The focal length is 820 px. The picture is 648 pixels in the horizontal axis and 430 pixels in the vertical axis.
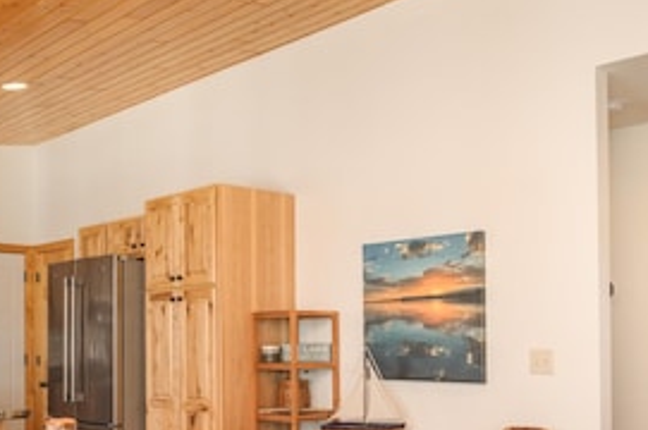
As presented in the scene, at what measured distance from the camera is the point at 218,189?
4.77 m

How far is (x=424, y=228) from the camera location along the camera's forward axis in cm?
442

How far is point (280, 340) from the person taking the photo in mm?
4996

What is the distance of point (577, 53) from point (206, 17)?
1.92 meters

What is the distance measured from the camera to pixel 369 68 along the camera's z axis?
15.7 ft

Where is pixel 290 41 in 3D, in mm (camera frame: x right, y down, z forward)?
(-215, -1031, 5186)

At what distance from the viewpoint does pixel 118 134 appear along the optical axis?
653cm

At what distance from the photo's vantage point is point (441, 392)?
427 cm

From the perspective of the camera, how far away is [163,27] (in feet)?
15.3

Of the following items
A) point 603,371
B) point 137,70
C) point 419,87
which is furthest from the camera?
point 137,70

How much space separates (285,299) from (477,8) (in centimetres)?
196

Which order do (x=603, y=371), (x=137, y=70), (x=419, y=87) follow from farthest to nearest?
(x=137, y=70), (x=419, y=87), (x=603, y=371)

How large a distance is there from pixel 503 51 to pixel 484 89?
19 cm

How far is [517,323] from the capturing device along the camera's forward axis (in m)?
3.99

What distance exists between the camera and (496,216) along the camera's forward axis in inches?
163

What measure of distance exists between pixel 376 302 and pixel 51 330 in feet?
7.71

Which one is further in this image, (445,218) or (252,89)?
(252,89)

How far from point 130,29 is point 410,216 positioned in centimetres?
185

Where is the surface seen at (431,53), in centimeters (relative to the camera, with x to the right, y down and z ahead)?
(55, -82, 450)

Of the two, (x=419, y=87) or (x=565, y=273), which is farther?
(x=419, y=87)

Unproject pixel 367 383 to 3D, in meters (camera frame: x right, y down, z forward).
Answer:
(0.24, 0.96, 4.62)

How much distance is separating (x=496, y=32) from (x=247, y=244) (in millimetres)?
1759

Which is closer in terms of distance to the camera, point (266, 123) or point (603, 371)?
point (603, 371)
